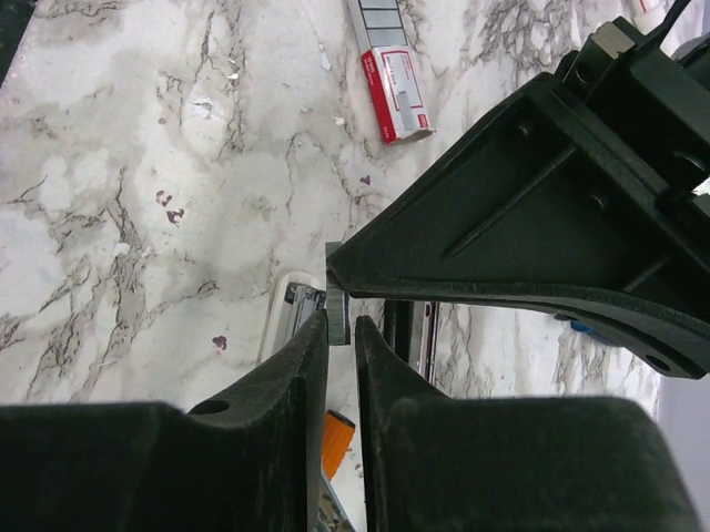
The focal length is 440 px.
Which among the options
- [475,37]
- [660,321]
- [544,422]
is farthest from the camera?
[475,37]

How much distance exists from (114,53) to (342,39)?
0.15m

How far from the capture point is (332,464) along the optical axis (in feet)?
0.90

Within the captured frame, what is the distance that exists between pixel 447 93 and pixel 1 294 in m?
0.34

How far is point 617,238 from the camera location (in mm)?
125

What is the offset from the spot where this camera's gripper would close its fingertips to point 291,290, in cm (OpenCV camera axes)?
(-3.6, -0.6, 12.4)

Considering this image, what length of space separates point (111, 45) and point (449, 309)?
29.2 centimetres

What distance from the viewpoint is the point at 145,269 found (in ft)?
0.79

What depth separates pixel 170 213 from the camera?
24.9 centimetres

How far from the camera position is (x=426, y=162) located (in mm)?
353

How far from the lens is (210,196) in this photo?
10.28 inches

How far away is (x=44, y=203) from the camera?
8.55 inches

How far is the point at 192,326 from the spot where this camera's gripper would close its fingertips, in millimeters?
140

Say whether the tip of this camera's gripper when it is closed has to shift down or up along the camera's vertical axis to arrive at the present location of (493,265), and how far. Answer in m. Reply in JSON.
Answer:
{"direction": "up", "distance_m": 0.021}

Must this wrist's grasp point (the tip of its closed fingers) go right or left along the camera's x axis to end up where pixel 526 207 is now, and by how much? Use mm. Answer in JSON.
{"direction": "right", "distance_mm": 56}

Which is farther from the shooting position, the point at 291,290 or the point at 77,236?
the point at 291,290

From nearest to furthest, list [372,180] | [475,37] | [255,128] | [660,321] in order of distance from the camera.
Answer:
[660,321] → [255,128] → [372,180] → [475,37]

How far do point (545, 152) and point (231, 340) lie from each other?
8.14 inches

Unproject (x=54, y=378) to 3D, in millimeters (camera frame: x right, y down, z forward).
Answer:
(-154, 56, 218)

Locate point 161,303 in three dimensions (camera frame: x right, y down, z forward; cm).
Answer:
(-11.2, 1.9, 24.5)

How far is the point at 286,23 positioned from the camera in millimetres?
290

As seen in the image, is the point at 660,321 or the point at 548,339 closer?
the point at 660,321

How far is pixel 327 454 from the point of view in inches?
10.66

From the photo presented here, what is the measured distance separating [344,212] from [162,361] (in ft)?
0.50

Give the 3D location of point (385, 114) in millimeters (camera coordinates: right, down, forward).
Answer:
(20, -113, 317)

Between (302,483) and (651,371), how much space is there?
1.984 feet

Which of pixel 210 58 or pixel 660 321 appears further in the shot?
pixel 210 58
